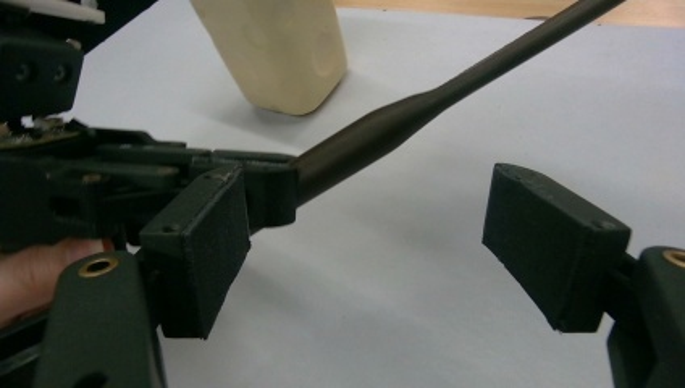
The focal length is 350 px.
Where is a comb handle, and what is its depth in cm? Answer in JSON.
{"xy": [420, 113], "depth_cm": 14.1}
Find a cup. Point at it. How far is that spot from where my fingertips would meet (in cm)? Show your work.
Where the fingertips would meet: at (369, 214), depth: about 11.2 cm
Cup: at (275, 49), depth: about 25.0 cm
Ahead = object depth - fingertip depth = 25.0 - 11.2 = 13.8 cm
Right of the fingertips: about -5.6 cm
Down from the fingertips: about -11.0 cm
Straight-line distance = sqrt(ahead^2 + right^2 + down^2) = sqrt(13.8^2 + (-5.6)^2 + (-11.0)^2) = 18.5 cm
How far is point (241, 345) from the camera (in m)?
0.203
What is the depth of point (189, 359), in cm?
20.5
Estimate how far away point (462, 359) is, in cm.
17.2
